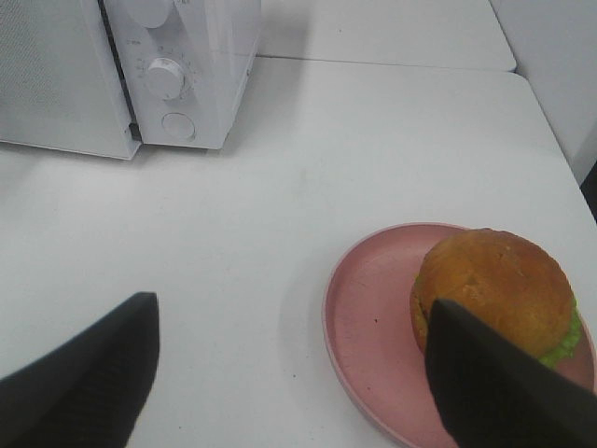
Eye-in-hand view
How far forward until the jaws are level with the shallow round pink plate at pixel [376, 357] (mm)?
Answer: approx. 201mm
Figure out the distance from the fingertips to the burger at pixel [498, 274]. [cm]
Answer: approx. 22.4cm
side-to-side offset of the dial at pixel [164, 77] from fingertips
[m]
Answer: 0.119m left
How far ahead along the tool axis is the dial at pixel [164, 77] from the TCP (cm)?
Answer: approx. 36.2cm
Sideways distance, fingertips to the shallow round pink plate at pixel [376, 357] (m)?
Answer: 0.066m right
